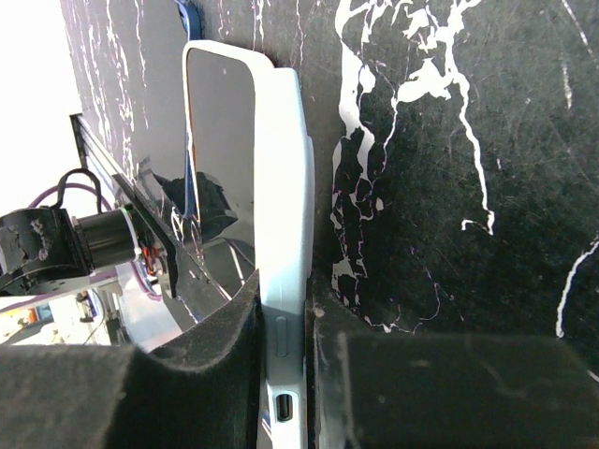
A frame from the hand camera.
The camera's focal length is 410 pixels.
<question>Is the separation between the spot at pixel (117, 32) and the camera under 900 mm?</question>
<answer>yes</answer>
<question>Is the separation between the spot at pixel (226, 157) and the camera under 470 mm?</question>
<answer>yes</answer>
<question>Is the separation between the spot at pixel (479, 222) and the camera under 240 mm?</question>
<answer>yes</answer>
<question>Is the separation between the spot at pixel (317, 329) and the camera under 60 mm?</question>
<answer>no</answer>
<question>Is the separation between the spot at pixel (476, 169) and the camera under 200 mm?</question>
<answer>yes</answer>
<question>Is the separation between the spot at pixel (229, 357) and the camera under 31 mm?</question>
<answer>no</answer>
